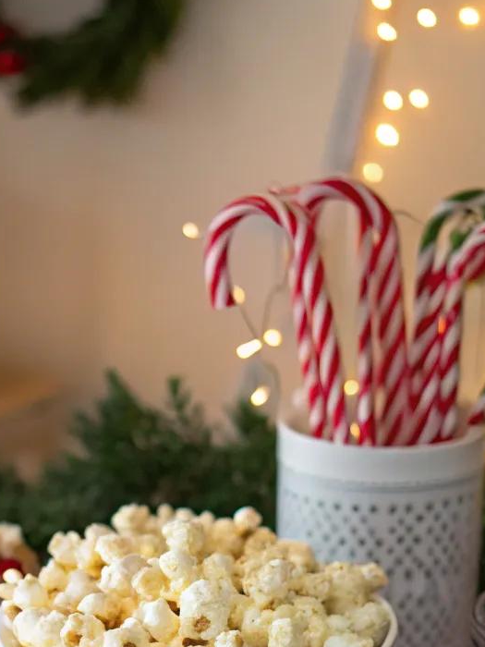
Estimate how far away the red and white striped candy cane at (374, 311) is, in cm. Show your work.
Edges: (337, 177), (404, 442)
True size ≈ 25.2 cm
Size in pixels = √((404 - 337)² + (442 - 177)²) = 273 px
Focal length ≈ 1400 px
Depth = focal length × true size / size in pixels = 1400 × 25.2 / 273 = 129.2 cm
